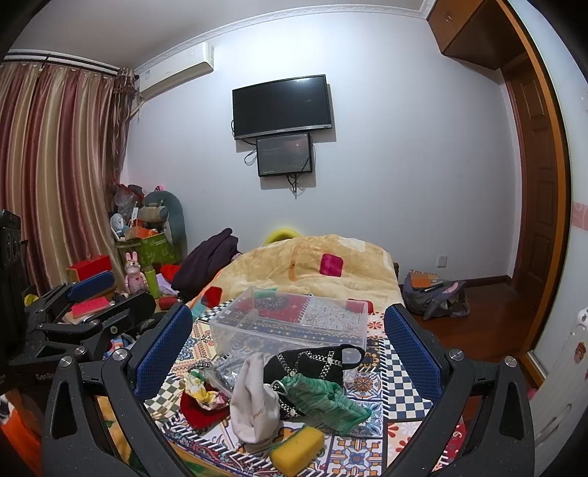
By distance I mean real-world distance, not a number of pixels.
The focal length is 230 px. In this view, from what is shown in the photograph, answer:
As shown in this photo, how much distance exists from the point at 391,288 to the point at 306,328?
1.471 ft

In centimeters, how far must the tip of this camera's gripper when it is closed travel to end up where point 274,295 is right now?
35.9

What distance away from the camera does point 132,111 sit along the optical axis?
5.597 ft

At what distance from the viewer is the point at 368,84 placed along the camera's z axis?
4.268 ft

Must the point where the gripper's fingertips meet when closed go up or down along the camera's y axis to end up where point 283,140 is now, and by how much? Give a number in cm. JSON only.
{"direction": "up", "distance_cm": 75.7}

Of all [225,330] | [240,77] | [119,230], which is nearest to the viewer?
[225,330]

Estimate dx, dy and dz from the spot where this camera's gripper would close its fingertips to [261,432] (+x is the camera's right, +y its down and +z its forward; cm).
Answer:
(-2.8, 16.5, 4.9)

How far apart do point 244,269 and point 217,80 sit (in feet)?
5.457

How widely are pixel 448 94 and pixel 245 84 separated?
164.4 centimetres

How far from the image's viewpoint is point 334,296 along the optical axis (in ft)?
2.293

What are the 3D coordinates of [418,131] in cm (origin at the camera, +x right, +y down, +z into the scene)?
(96.1, -82.0, 131.7)

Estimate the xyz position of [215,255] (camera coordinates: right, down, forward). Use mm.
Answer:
(-337, 54, 1029)

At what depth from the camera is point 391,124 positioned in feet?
4.436

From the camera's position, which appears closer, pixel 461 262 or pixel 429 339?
pixel 429 339

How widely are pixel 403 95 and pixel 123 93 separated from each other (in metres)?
2.618

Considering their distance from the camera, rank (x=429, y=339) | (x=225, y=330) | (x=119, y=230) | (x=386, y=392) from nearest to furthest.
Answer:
1. (x=429, y=339)
2. (x=386, y=392)
3. (x=225, y=330)
4. (x=119, y=230)

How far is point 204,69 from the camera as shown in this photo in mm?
1456

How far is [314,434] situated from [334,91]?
5.935 ft

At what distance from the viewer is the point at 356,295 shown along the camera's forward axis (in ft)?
2.329

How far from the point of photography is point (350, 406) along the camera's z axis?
208mm

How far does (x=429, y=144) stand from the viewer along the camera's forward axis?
1.323 meters

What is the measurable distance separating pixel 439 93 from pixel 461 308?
1610 mm

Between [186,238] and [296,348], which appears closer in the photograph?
[296,348]

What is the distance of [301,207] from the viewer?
1.658m

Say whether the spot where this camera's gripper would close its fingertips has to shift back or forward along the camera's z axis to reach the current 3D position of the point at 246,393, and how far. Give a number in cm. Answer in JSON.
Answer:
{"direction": "forward", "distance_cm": 9.0}

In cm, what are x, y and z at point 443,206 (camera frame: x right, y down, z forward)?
(118.5, -28.0, 141.6)

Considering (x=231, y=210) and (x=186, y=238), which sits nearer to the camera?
(x=231, y=210)
